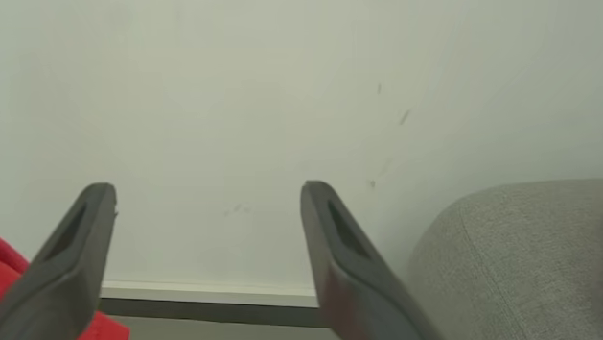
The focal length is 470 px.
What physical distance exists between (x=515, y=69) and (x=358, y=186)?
0.215 meters

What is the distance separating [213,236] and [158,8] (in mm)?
310

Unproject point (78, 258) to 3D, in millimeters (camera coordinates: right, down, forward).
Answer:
(-42, 17, 82)

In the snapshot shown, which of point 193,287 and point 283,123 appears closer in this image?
point 283,123

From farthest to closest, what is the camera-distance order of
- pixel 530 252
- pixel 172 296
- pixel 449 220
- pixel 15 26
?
1. pixel 172 296
2. pixel 15 26
3. pixel 449 220
4. pixel 530 252

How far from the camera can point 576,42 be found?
1.743 ft

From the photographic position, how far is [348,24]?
0.521m

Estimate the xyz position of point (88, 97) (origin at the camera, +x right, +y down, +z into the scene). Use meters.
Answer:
(-0.267, -0.092, 0.553)

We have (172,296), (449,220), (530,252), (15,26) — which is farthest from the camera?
(172,296)

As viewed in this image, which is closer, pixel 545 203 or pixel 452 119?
pixel 545 203

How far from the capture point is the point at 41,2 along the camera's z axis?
50.3 cm

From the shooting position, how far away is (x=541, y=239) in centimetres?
37.9

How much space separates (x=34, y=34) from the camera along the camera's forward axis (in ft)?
1.700

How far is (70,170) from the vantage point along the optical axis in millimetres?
598

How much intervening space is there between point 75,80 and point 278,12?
0.862 ft

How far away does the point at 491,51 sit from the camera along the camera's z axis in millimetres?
535

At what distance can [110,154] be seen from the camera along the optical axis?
1.926 feet

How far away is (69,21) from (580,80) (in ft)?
1.892

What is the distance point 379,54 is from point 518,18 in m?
0.142

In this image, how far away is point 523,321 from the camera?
32.7 cm

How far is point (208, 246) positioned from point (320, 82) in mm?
280

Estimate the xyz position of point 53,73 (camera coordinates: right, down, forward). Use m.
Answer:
(-0.307, -0.121, 0.539)

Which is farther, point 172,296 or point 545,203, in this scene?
point 172,296
